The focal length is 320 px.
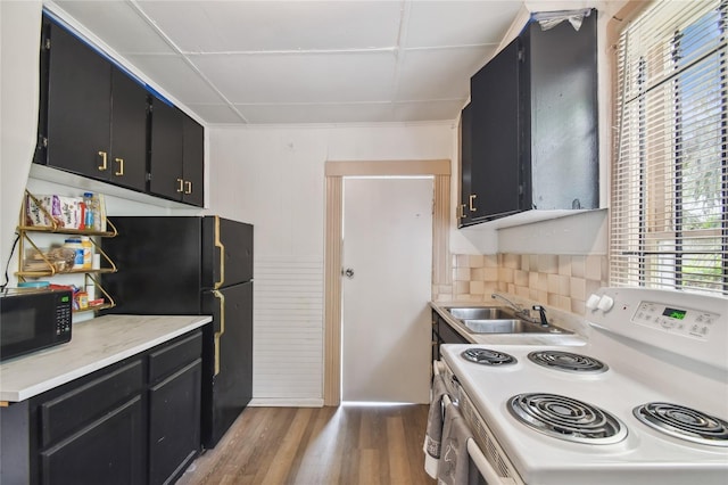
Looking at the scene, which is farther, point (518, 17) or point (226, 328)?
point (226, 328)

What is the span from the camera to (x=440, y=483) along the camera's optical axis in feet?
3.44

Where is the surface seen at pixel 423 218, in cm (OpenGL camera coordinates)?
(51, 21, -270)

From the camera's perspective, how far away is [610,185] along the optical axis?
1340 millimetres

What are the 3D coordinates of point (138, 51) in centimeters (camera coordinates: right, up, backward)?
(-128, 108, -180)

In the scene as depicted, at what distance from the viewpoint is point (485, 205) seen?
1795 millimetres

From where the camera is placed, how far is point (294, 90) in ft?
7.23

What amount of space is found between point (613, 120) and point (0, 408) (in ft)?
8.06

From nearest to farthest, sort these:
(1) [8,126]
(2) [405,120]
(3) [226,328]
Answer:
(1) [8,126] → (3) [226,328] → (2) [405,120]

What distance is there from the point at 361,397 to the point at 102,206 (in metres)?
2.31

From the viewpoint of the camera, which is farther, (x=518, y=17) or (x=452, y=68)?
(x=452, y=68)

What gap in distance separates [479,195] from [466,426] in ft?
4.28

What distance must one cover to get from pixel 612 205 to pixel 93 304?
271 cm

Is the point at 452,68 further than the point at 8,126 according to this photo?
Yes

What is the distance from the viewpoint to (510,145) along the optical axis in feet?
4.91

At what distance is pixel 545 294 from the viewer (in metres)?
1.88

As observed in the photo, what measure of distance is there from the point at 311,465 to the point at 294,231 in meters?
1.69

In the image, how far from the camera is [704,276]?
98 cm

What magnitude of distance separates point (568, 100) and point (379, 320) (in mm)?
1989

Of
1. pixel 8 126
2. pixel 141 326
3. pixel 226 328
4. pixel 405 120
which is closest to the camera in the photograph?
pixel 8 126

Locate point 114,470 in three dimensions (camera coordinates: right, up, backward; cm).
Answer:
(-104, -95, -132)

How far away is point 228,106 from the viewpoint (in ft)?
8.03

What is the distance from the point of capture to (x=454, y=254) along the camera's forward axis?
268 centimetres
